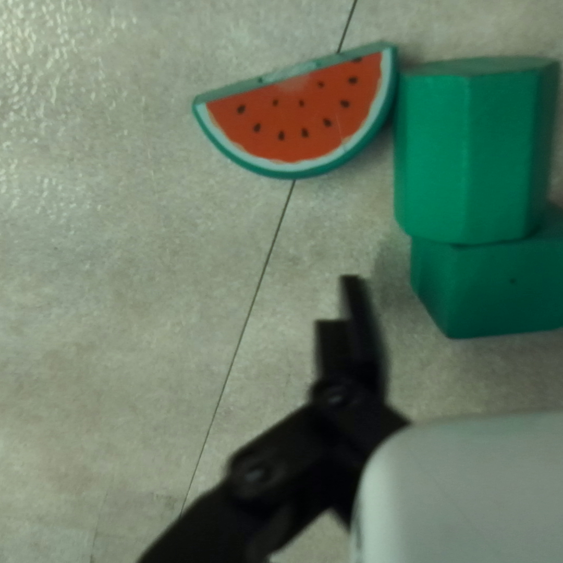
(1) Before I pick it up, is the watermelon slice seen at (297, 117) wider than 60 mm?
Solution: nope
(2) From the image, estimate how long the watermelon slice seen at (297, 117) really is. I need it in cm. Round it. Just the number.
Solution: 5
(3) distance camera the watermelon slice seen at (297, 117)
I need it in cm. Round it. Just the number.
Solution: 14
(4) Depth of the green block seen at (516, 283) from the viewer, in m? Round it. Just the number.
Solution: 0.14
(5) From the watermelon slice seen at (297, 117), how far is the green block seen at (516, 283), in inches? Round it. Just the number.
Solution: 3
